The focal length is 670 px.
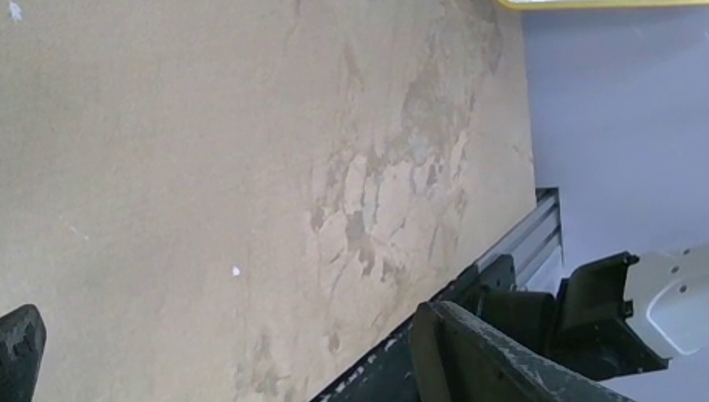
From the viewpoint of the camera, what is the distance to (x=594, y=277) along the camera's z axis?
1.774 feet

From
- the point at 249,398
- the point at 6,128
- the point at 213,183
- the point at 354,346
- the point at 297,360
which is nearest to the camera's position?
the point at 6,128

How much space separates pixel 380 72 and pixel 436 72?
0.100 m

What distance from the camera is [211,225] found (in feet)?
1.067

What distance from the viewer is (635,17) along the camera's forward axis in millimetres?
748

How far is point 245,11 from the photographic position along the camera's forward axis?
349mm

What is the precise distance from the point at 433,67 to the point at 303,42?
18.7 centimetres

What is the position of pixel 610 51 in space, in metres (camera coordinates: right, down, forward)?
(0.278, -0.163, 0.768)

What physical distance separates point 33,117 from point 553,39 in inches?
26.35

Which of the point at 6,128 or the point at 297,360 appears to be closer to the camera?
the point at 6,128

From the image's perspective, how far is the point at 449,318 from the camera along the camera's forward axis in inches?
5.56

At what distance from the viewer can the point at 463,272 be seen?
2.009ft

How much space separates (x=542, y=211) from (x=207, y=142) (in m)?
0.566

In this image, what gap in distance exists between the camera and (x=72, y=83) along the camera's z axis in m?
0.255

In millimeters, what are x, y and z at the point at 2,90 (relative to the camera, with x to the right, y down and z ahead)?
(-128, -40, 229)

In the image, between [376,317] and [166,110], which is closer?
[166,110]

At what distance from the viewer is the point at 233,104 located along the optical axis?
1.116ft

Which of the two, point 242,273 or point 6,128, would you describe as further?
point 242,273

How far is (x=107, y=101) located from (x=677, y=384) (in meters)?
0.792

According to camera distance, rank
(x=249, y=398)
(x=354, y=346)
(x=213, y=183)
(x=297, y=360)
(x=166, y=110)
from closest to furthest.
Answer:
(x=166, y=110)
(x=213, y=183)
(x=249, y=398)
(x=297, y=360)
(x=354, y=346)

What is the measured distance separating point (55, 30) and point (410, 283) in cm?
34.0

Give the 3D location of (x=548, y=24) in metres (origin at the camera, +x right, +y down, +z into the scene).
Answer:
(0.218, -0.202, 0.790)

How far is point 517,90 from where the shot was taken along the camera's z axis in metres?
0.744
